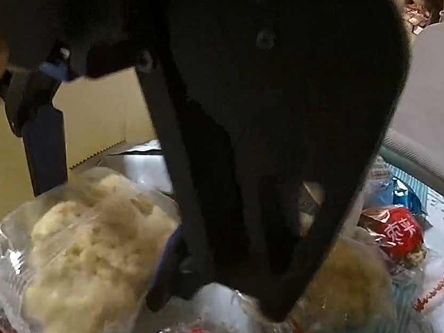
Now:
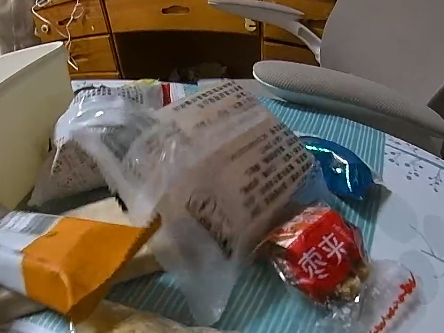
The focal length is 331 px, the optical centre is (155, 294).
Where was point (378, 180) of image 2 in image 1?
[424, 214]
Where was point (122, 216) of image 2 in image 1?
hidden
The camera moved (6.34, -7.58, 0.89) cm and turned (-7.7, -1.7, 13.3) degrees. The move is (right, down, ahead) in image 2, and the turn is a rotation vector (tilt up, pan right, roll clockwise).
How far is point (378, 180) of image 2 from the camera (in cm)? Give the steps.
In image 1: (424, 214)
Lens distortion: too large to triangulate
Depth ≈ 19.2 cm
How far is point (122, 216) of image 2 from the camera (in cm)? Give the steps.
In image 1: hidden, so can't triangulate
Depth ≈ 18.2 cm
